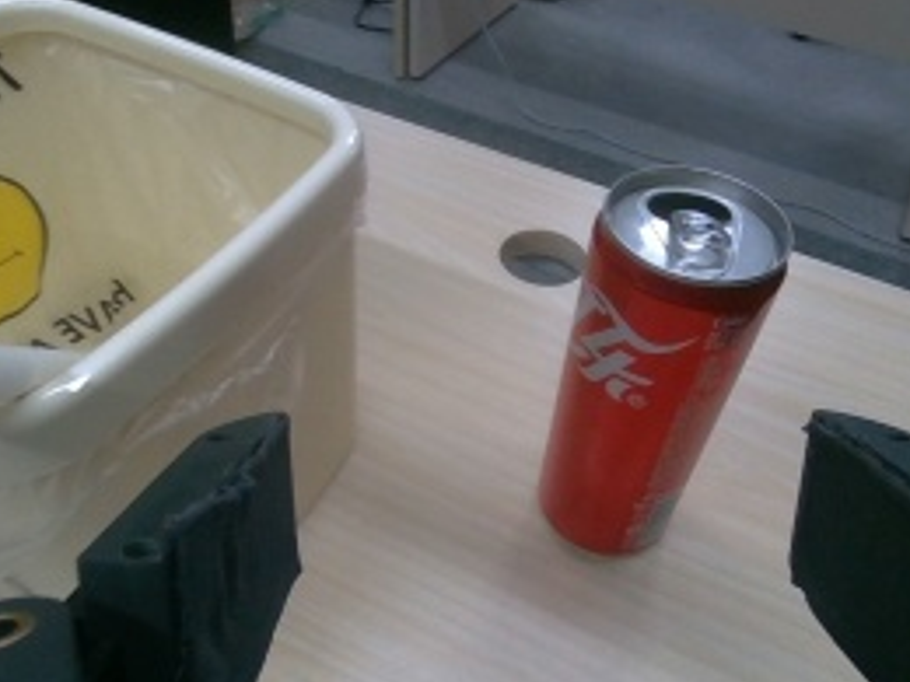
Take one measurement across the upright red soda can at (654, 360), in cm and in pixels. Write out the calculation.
True size: about 5.2 cm
Endpoints: (575, 322), (726, 396)
Apparent size = sqrt((726 - 575)^2 + (396 - 322)^2) = 168 px
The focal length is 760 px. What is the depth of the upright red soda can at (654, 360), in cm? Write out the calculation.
Distance = focal length * true size / apparent size = 760 * 5.2 / 168 = 23.5 cm
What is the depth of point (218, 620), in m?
0.07
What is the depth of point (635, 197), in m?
0.22
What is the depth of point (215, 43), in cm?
149.7
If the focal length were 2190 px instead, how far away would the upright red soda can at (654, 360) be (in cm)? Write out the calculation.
Distance = focal length * true size / apparent size = 2190 * 5.2 / 168 = 67.8 cm
